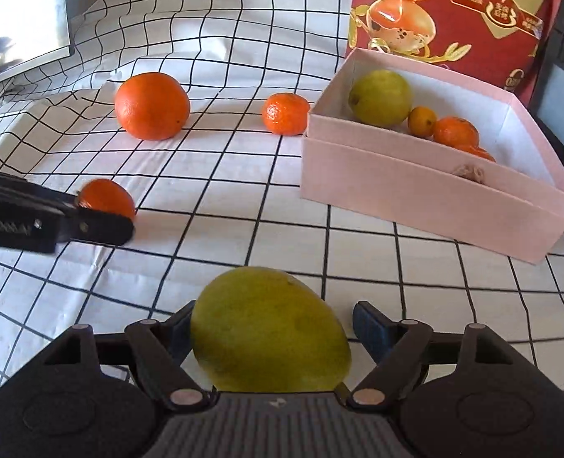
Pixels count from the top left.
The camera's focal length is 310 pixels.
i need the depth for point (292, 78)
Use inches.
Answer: about 14.9 in
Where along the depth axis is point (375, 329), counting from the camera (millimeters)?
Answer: about 103 mm
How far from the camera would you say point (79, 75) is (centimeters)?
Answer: about 39.8 cm
